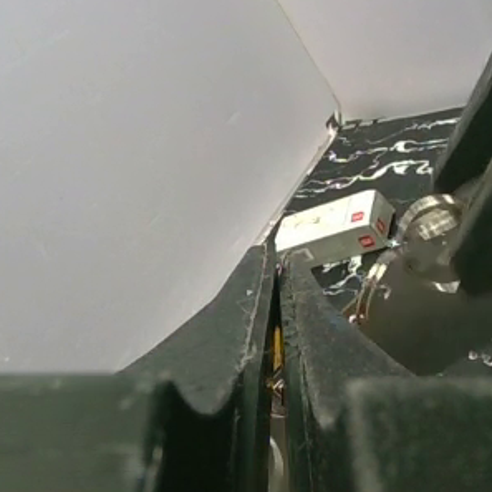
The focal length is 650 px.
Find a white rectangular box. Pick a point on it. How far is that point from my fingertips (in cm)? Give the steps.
Where the fingertips would meet: pixel (276, 271), depth ≈ 14.9 cm
White rectangular box: pixel (342, 229), depth ≈ 61.2 cm
Ahead = object depth − fingertip depth = 61.2 − 14.9 = 46.3 cm
Right of the fingertips ≈ 5.6 cm
Down from the fingertips ≈ 2.0 cm
Distance = √(ahead² + right² + down²) = √(46.3² + 5.6² + 2.0²) = 46.7 cm
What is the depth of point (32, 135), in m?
0.60
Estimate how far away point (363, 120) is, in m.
0.91
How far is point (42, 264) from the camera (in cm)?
59.7
